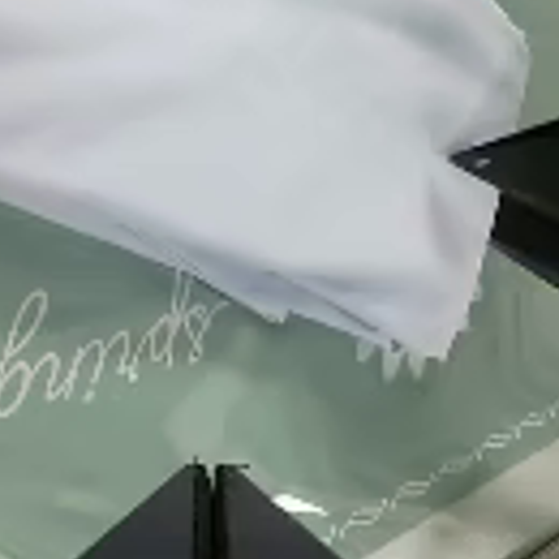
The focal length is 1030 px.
measured depth of the surface at <40, 135>	0.32m.
the surface at <380, 363> compared to the surface at <298, 178>, nearer	The surface at <298, 178>.
3D dist the surface at <40, 135> to the surface at <62, 406>	0.09m.
